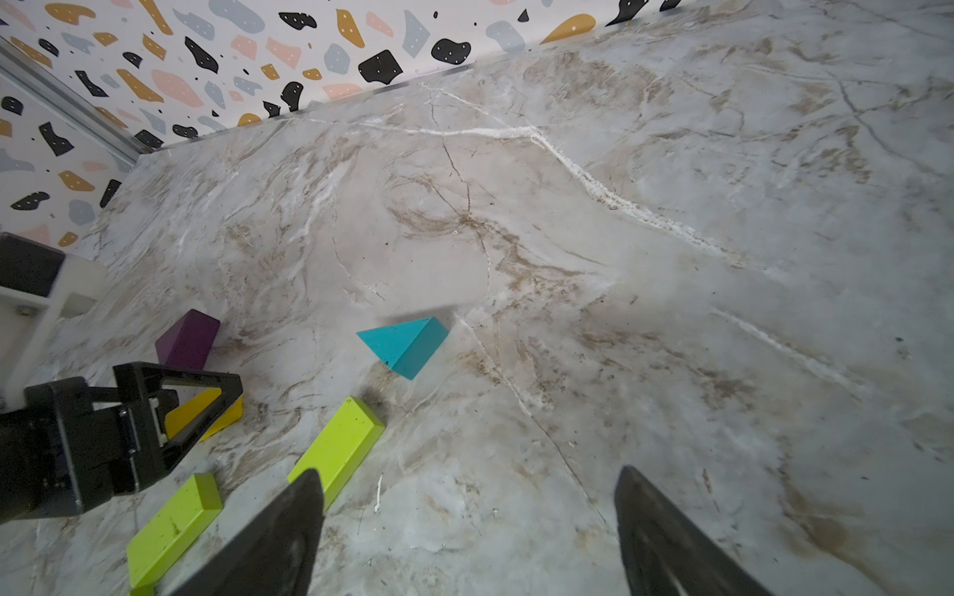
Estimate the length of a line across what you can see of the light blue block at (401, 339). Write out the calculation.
Real size ≈ 3.5 cm
Edges: (381, 360), (422, 319)
Apparent size = √((422 - 381)² + (360 - 319)²) = 58 px
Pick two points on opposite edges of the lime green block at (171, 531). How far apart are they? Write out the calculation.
Real size ≈ 3.2 cm
Edges: (154, 515), (188, 546)
Apparent size = √((188 - 154)² + (546 - 515)²) = 46 px
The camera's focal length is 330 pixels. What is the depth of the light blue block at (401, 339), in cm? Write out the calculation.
Distance = focal length · real size / apparent size = 330 · 3.5 / 58 = 19.9 cm
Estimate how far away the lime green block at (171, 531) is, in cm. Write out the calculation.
Distance = focal length · real size / apparent size = 330 · 3.2 / 46 = 23.0 cm
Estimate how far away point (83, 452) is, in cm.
16.9
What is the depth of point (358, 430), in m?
0.211
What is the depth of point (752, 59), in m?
0.255
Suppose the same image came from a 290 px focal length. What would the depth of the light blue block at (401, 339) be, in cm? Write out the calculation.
Distance = focal length · real size / apparent size = 290 · 3.5 / 58 = 17.5 cm
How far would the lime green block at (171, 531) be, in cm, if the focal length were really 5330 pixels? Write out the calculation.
Distance = focal length · real size / apparent size = 5330 · 3.2 / 46 = 370.8 cm
